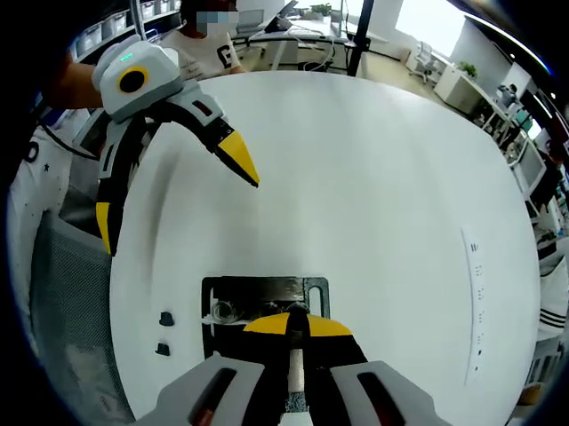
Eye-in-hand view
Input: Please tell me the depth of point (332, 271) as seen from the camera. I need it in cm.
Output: 20.1 cm.
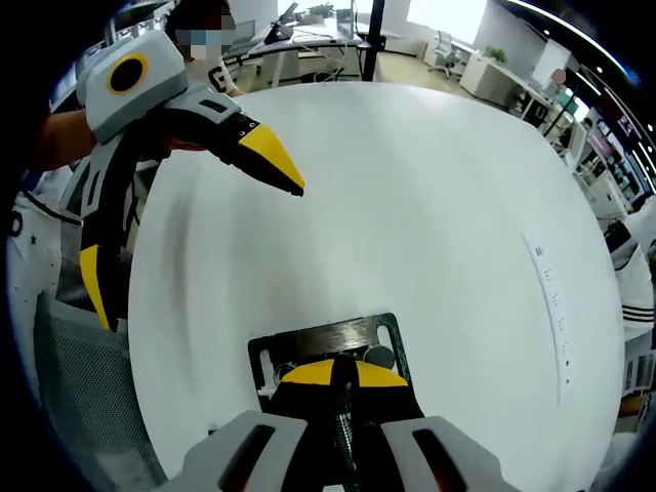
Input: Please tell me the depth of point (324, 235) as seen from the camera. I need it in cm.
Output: 22.5 cm.
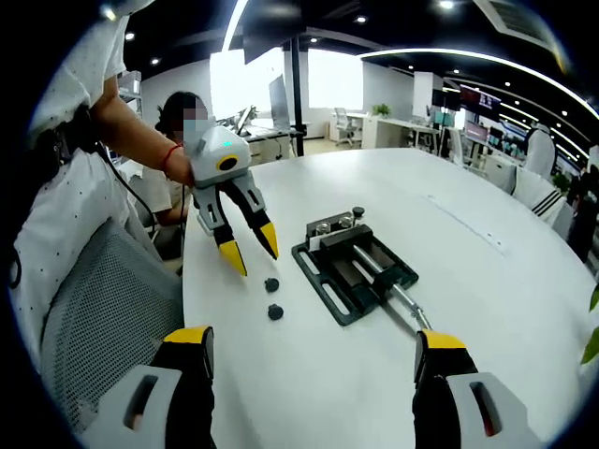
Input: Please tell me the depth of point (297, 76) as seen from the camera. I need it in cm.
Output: 76.4 cm.
